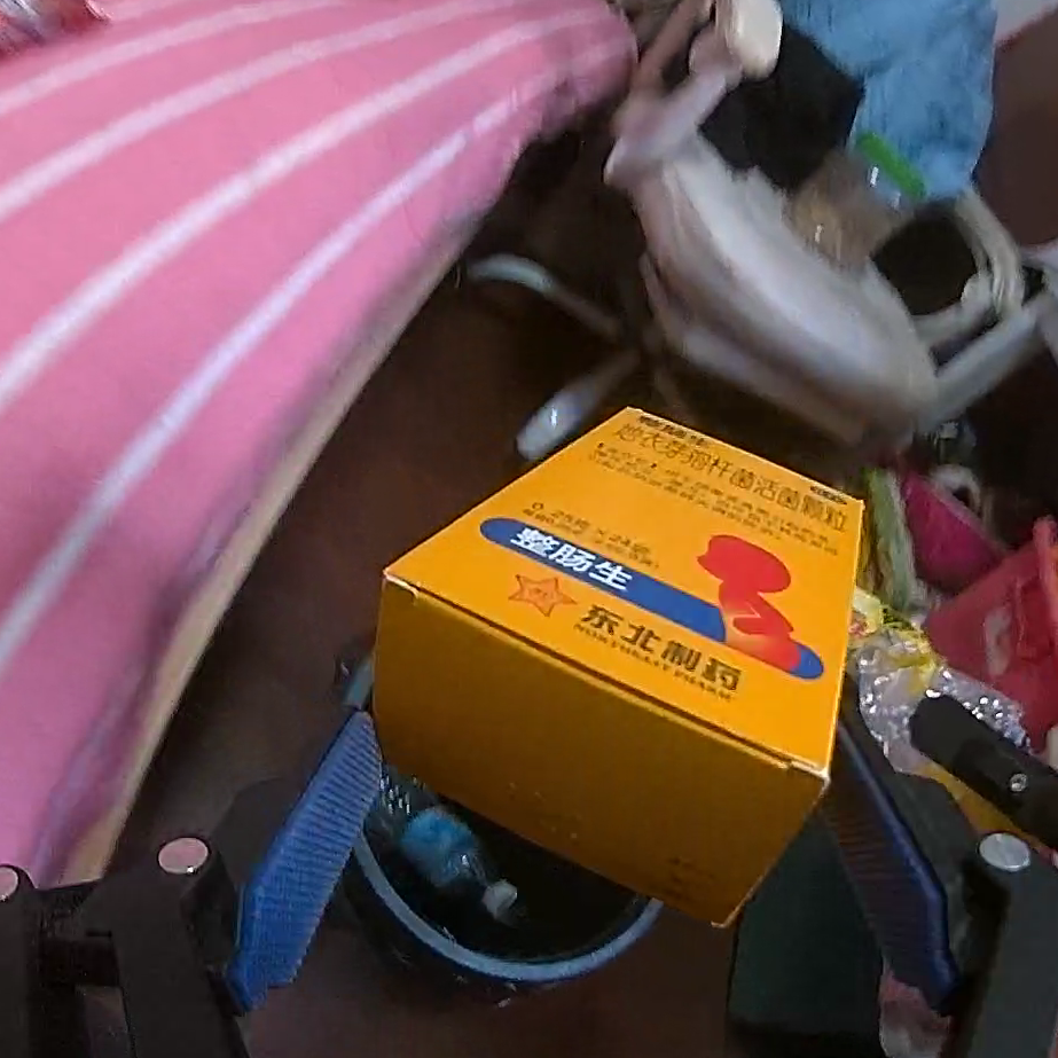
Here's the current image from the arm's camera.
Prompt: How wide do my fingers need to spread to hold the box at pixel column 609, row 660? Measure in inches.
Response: 2.7 inches

